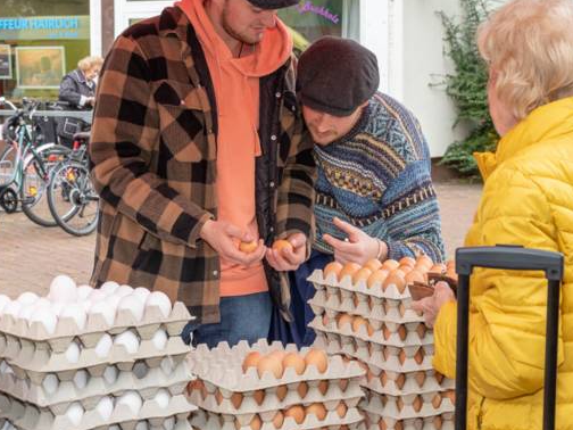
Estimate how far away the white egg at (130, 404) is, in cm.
273.6
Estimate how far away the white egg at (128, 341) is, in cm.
273.7
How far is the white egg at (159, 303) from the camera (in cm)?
280.7
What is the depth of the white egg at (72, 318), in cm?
268.8
